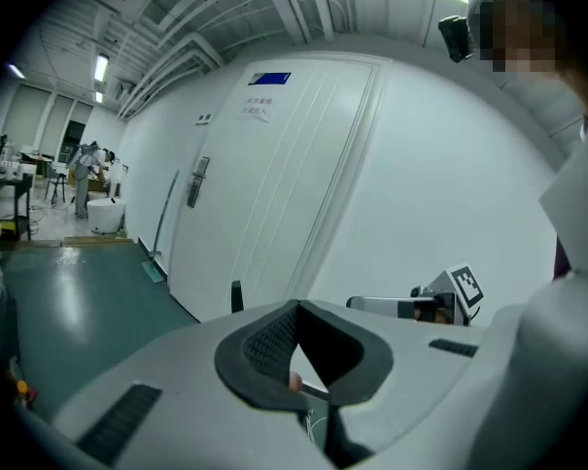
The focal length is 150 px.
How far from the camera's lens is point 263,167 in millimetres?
718

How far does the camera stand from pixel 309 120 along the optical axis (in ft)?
2.101

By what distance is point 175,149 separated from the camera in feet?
3.434

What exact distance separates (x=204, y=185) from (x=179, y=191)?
1.281 feet

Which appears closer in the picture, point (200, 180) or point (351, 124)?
point (351, 124)

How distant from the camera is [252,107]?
0.725m

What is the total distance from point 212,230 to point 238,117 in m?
0.734

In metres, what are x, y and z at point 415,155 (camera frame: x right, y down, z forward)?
(0.560, -0.366, 0.505)

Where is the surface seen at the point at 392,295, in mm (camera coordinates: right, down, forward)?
(439, 277, 559)

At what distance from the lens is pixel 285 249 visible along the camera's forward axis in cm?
70.3

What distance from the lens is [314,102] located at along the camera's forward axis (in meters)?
0.626

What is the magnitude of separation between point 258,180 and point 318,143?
0.357 metres

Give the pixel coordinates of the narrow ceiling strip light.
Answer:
[102,66]

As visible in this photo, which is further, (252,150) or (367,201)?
(252,150)

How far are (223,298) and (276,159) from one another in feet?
2.851

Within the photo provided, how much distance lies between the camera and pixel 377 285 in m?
0.580

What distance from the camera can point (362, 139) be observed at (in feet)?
1.887

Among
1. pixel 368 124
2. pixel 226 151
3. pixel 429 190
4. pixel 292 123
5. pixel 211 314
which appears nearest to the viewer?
pixel 429 190
